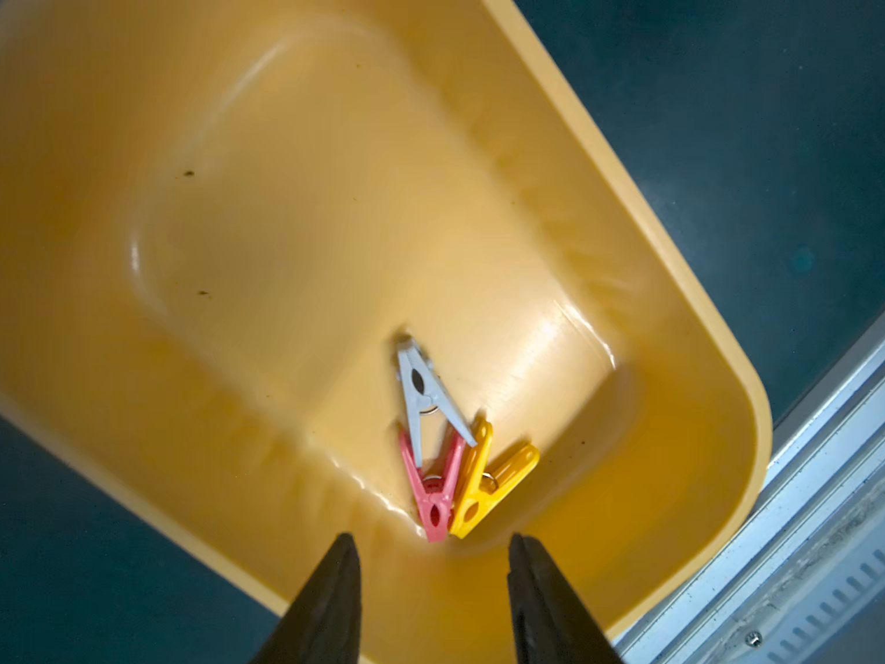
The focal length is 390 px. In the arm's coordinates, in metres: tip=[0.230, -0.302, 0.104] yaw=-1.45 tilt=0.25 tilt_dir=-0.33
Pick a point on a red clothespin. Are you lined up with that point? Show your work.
Red clothespin: at (431, 490)
Spot straight below the gripper: (421, 412)
Error right in the image: about 0.003 m
Error up in the image: about -0.039 m
Image right, in the arm's axes = (cos(yaw), sin(yaw)) = (cos(-1.45), sin(-1.45)) = (0.121, -0.993)
Image up, in the arm's axes = (-sin(yaw), cos(yaw)) = (0.993, 0.121)
Move = error right * image right + error up * image up = 0.003 * (0.121, -0.993) + (-0.039) * (0.993, 0.121) = (-0.038, -0.008) m
Target = tip + move = (0.230, -0.302) + (-0.038, -0.008) = (0.192, -0.310) m
Distance to move = sqrt((-0.038)^2 + (-0.008)^2) = 0.039 m
Lined up (within 0.02 m)? 0.039 >= 0.02, so no
